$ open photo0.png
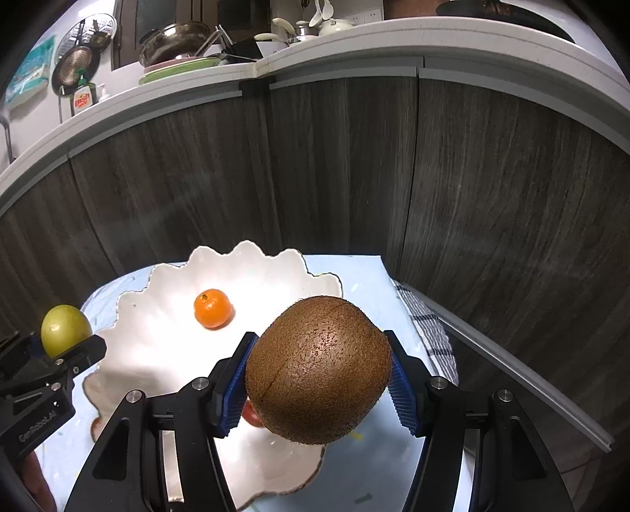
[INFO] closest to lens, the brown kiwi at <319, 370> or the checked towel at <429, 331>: the brown kiwi
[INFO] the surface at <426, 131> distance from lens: 22.8 centimeters
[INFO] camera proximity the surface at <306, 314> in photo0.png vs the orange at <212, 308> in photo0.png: the surface at <306, 314> in photo0.png
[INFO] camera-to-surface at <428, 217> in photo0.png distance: 28.7 centimeters
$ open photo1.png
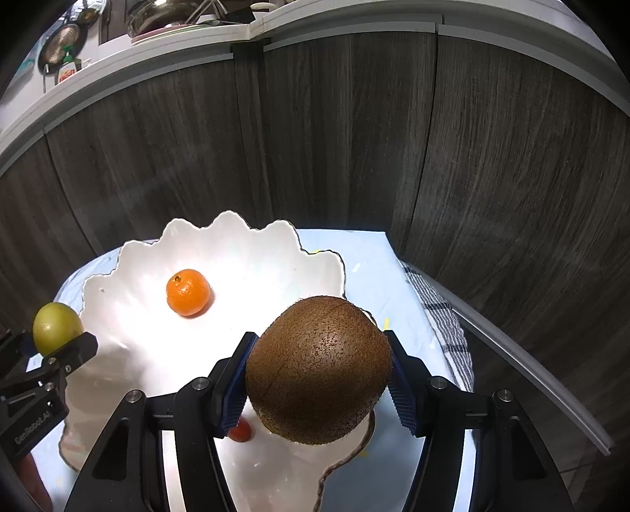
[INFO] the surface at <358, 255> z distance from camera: 27.6 centimeters
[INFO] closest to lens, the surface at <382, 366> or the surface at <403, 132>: the surface at <382, 366>
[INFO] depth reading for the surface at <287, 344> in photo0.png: 7.6 centimeters
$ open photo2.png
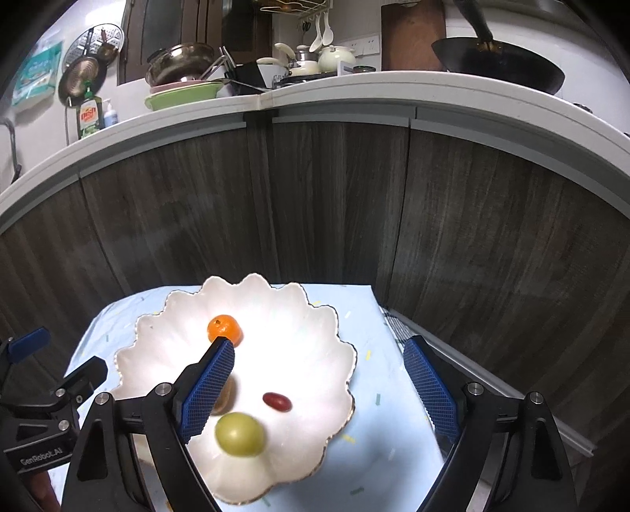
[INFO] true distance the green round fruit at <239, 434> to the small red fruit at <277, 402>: 6.3 centimeters
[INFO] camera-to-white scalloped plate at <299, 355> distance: 28.9 centimeters
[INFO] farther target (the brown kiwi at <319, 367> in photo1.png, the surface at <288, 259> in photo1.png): the surface at <288, 259> in photo1.png
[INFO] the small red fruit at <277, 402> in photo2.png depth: 22.8 centimeters
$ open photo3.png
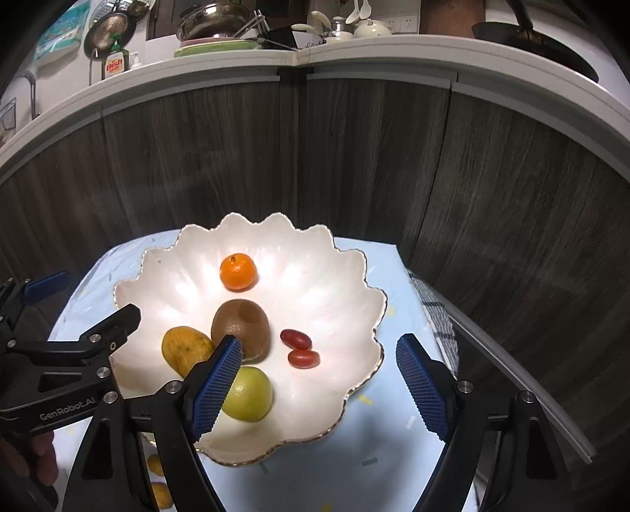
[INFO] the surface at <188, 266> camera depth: 28.2 centimeters
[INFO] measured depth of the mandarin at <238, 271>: 27.4 centimeters
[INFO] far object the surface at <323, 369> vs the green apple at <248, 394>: the surface at <323, 369>
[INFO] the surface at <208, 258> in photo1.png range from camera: 23.2 centimeters
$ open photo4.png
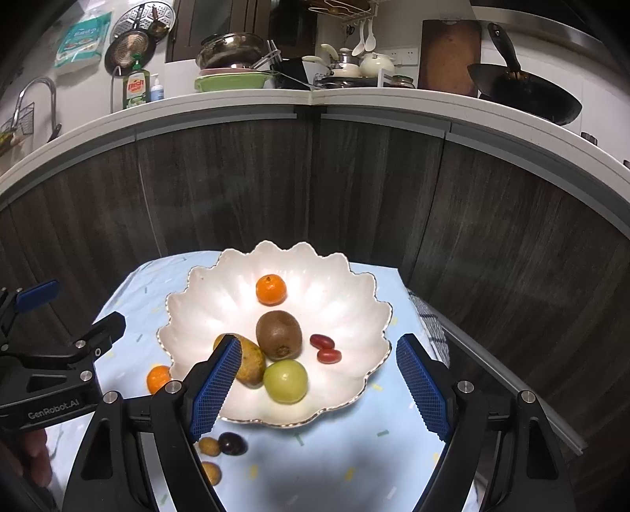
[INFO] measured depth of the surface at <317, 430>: 21.8 centimeters
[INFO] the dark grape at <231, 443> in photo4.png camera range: 18.1 centimeters
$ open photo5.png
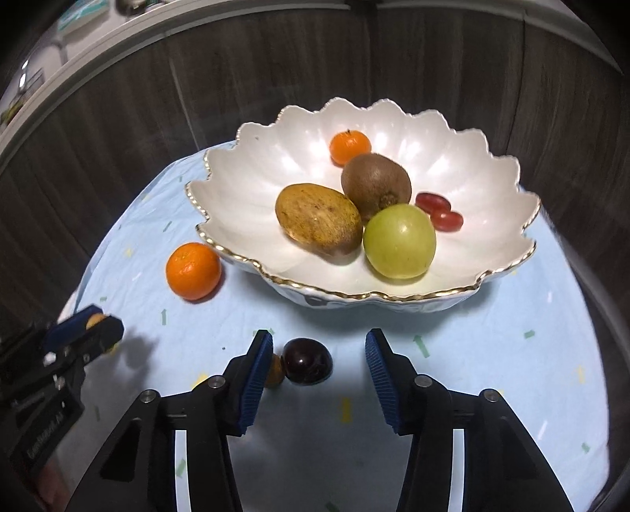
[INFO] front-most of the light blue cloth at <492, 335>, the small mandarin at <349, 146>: the light blue cloth
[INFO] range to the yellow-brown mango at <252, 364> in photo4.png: 24.5 centimeters
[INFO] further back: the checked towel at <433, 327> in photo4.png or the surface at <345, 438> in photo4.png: the checked towel at <433, 327> in photo4.png
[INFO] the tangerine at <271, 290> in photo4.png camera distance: 34.6 centimeters
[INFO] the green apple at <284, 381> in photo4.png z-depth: 22.1 centimeters
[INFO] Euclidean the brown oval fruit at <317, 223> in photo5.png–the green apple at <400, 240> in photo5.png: 5.7 centimeters
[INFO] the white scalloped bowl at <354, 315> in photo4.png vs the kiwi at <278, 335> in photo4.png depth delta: 6.3 centimeters
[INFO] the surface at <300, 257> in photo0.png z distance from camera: 26.0 centimeters
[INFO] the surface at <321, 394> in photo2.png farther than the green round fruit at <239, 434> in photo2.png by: 6.5 centimeters
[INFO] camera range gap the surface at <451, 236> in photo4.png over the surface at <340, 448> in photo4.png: 15.8 centimeters
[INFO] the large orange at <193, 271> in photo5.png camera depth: 15.5 centimeters
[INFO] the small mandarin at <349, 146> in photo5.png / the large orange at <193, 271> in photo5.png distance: 19.8 centimeters
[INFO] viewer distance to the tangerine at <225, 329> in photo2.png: 28.7 centimeters
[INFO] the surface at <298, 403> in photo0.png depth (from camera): 6.7 centimeters
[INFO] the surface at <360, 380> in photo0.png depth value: 7.1 centimeters
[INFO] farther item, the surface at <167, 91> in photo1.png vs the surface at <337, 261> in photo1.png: the surface at <167, 91> in photo1.png
